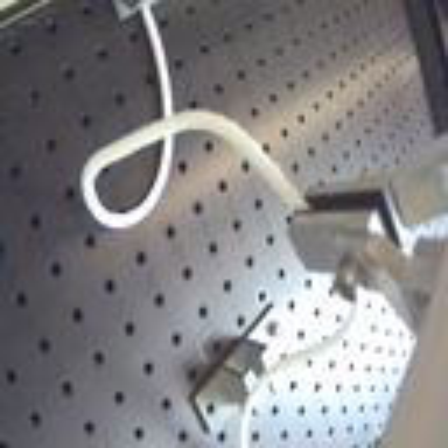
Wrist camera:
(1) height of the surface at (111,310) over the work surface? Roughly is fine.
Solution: 0 centimetres
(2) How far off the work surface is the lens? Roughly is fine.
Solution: 22 centimetres
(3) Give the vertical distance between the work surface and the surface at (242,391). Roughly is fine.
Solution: 2 centimetres
